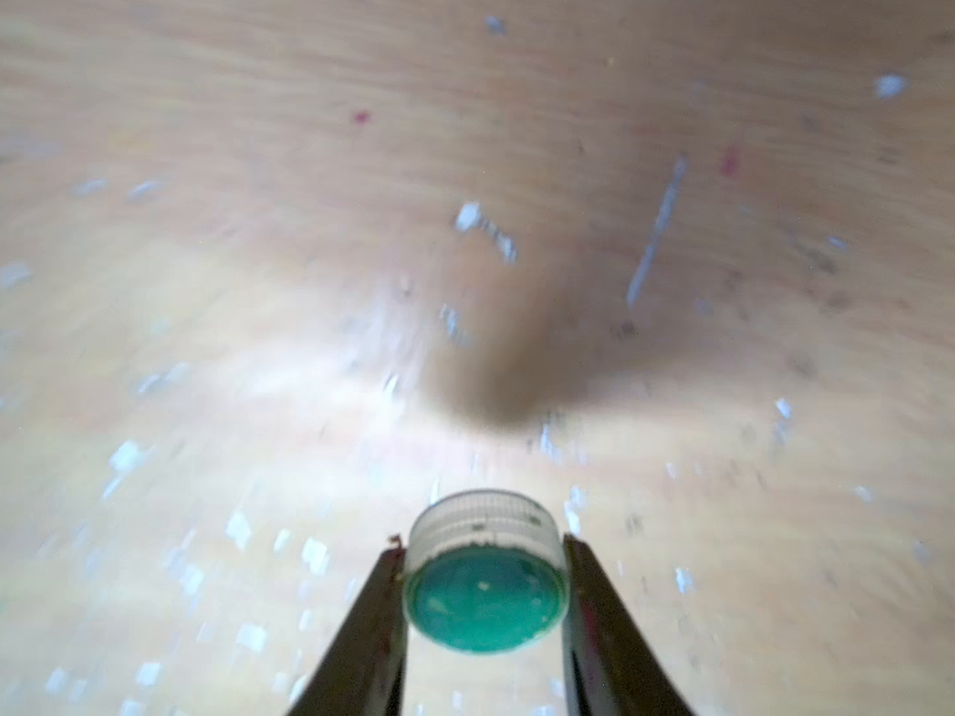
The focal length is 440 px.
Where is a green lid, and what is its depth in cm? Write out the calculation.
Pixel: (486, 597)
Opposite edges: (405, 599), (566, 599)
Size in the image = 566 - 405 = 161 px
Real size ≈ 2.9 cm
Distance = focal length × real size / size in the image = 440 × 2.9 / 161 = 7.9 cm
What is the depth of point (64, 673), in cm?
16.5
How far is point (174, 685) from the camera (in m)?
0.169
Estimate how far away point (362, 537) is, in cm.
13.6
